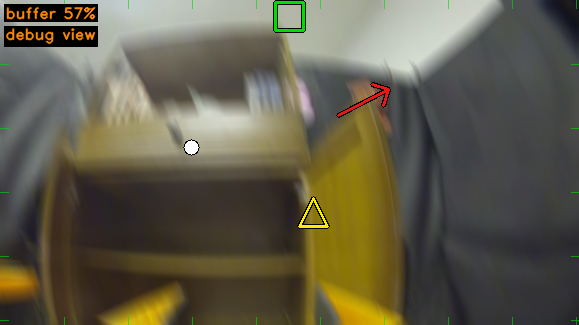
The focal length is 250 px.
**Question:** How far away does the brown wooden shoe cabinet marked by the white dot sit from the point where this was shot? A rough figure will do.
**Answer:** 46 centimeters

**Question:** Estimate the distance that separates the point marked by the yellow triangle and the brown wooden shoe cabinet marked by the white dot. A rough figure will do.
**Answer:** 28 centimeters

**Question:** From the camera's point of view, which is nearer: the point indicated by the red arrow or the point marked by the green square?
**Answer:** the point indicated by the red arrow

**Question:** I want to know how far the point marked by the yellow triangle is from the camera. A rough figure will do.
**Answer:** 44 centimeters

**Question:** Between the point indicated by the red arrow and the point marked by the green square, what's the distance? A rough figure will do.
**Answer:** 143 centimeters

